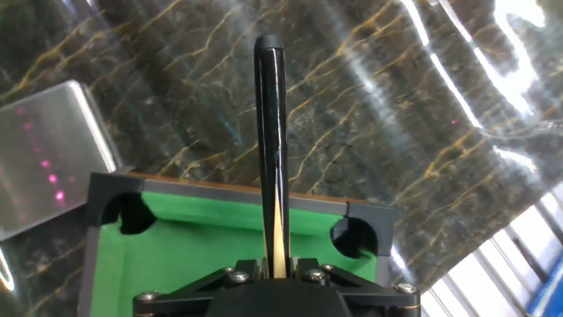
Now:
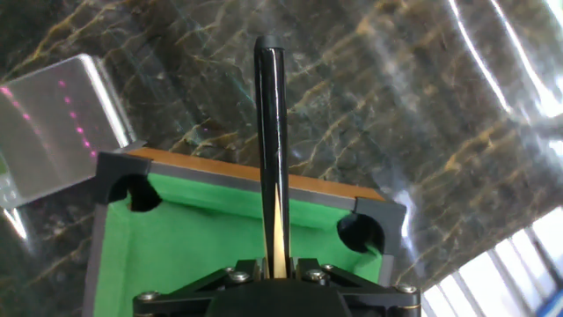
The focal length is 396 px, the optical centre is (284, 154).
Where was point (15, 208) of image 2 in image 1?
out of view
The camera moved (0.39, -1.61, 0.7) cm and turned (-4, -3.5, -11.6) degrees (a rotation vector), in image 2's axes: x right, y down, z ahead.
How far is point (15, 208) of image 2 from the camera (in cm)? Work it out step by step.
Same point in image 1: out of view, so can't triangulate
Estimated depth ≈ 36.9 cm
